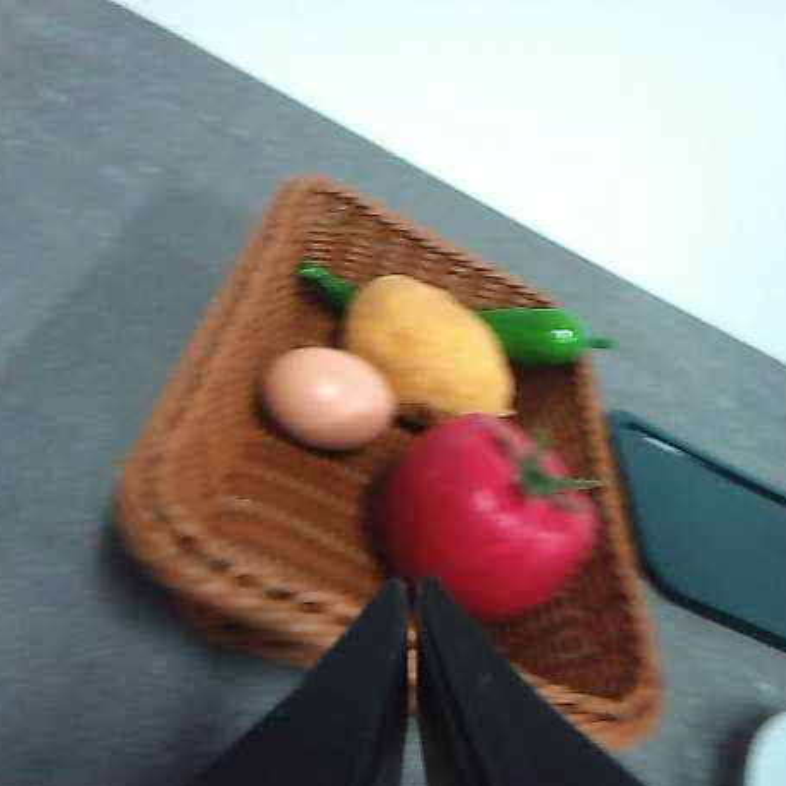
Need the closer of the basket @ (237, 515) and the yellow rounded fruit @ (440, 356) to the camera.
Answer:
the basket
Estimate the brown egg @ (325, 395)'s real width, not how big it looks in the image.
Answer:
about 5.8 cm
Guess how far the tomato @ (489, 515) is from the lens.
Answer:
about 27.5 cm
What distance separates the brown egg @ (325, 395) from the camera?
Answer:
about 33.0 cm
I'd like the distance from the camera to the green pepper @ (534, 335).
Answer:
about 42.3 cm
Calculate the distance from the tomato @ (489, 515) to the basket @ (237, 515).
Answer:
about 10.0 cm
